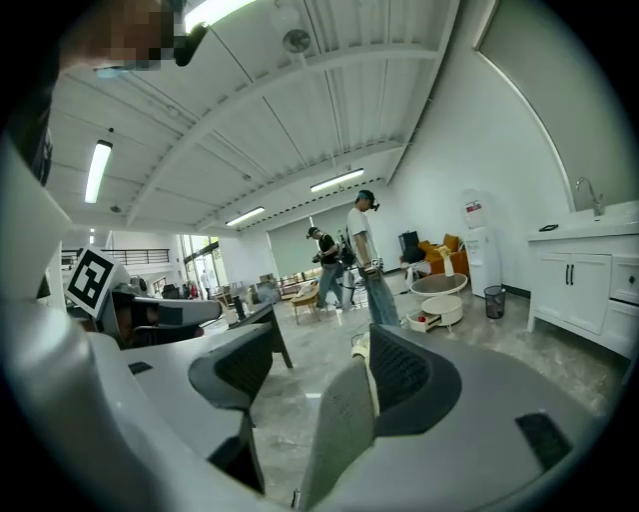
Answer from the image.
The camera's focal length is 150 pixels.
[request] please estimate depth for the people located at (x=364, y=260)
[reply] I'd estimate 133.6 cm.
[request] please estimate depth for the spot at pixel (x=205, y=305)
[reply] I'd estimate 14.4 cm.
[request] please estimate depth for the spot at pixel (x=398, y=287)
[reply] I'd estimate 287.7 cm.
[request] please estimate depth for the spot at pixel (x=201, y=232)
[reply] I'd estimate 365.0 cm.
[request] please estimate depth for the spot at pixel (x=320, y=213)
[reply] I'd estimate 462.1 cm.
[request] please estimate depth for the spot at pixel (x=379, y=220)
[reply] I'd estimate 418.1 cm.
